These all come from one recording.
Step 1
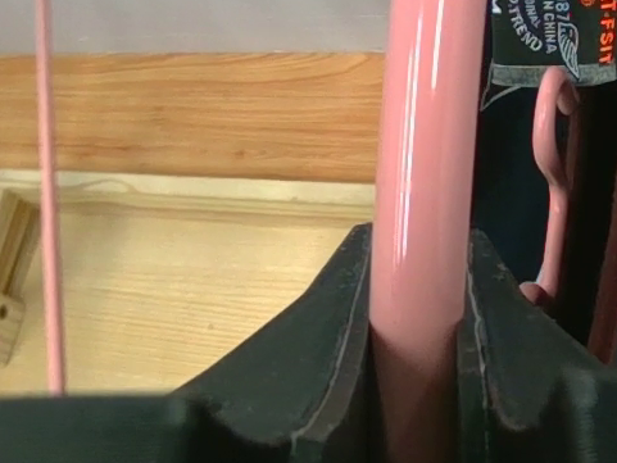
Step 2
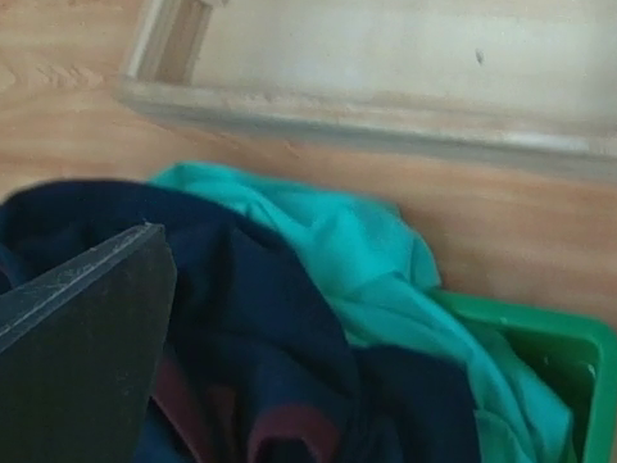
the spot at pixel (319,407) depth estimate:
0.35 m
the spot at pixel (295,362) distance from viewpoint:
0.37 m
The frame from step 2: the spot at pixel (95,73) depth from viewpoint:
0.67 m
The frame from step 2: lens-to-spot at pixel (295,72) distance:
0.58 m
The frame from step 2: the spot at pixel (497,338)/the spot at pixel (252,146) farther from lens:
the spot at pixel (252,146)
